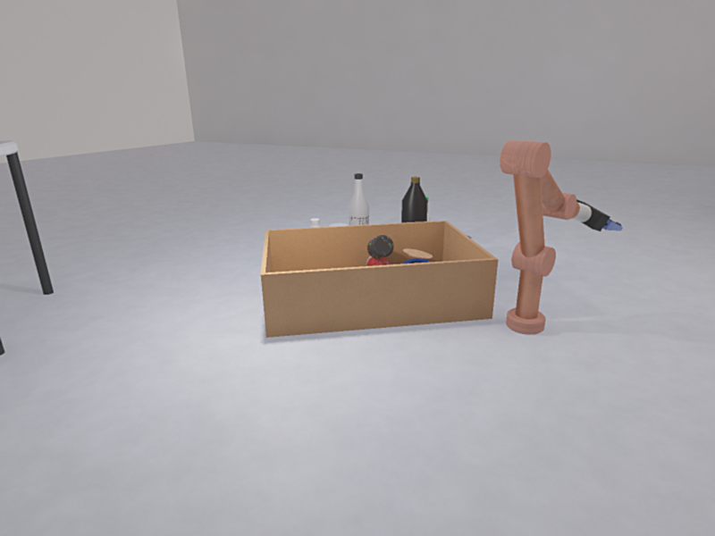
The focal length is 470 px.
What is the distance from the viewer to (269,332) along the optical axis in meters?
1.167

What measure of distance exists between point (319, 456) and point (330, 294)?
0.449 m

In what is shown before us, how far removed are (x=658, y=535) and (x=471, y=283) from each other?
0.667m

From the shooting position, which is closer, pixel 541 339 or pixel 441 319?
pixel 541 339

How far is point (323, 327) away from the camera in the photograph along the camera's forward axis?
1.185 m

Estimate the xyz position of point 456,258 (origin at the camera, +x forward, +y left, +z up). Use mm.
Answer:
(1469, -312, 30)

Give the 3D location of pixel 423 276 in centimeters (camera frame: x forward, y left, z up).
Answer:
(117.8, -16.6, -2.2)

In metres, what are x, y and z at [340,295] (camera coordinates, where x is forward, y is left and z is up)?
(1.161, 0.041, -0.068)

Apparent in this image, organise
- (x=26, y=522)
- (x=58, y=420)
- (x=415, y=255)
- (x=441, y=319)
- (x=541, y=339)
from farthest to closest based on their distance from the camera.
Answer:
(x=415, y=255) → (x=441, y=319) → (x=541, y=339) → (x=58, y=420) → (x=26, y=522)

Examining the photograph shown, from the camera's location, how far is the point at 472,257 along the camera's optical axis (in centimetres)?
133.8

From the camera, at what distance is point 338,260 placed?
154.4 centimetres

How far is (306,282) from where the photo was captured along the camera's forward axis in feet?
3.726

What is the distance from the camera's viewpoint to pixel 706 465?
29.68 inches

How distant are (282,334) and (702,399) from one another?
910 mm

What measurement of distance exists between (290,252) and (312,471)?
2.816 feet

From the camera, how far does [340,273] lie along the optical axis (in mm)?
1142

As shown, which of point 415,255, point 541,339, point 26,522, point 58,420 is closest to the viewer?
point 26,522

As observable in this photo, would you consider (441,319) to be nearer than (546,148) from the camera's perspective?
No

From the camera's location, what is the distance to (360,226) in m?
1.515

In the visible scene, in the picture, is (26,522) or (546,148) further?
(546,148)

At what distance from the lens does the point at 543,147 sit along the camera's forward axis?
0.955m

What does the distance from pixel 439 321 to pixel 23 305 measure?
1209 mm
